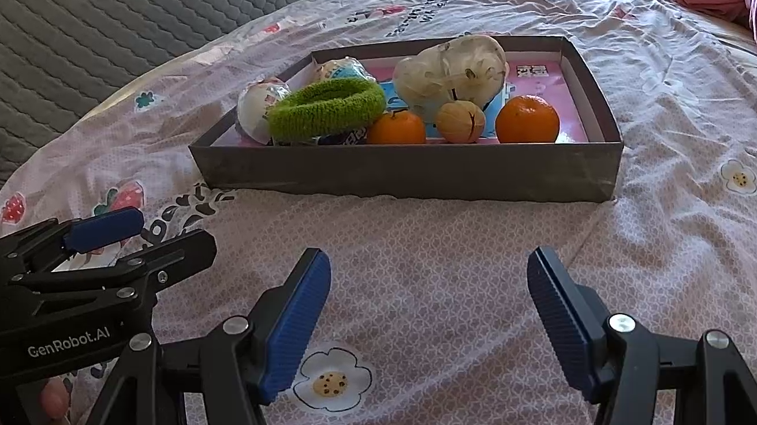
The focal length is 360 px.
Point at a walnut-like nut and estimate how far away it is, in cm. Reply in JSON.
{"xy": [462, 121], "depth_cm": 22.4}
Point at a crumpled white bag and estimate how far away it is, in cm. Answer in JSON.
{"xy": [453, 72], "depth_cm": 24.2}
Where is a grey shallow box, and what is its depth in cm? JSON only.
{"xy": [407, 170], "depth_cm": 19.7}
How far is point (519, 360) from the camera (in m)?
0.115
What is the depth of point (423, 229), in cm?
17.7
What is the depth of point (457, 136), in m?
0.228
